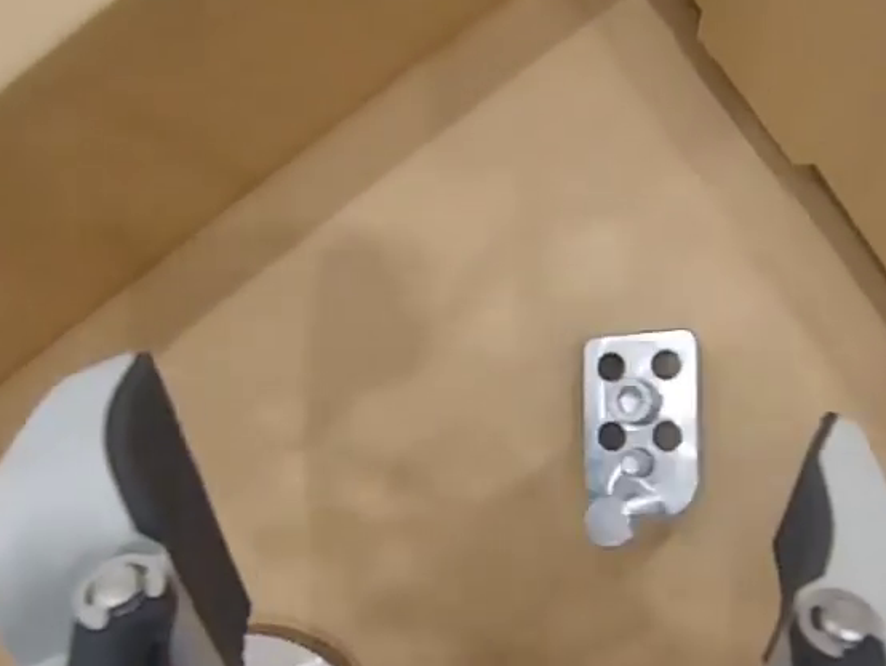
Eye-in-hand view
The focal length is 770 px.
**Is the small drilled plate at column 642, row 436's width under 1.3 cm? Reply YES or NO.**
NO

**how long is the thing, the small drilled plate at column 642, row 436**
Roughly 47 mm

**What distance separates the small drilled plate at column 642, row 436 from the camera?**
Roughly 187 mm

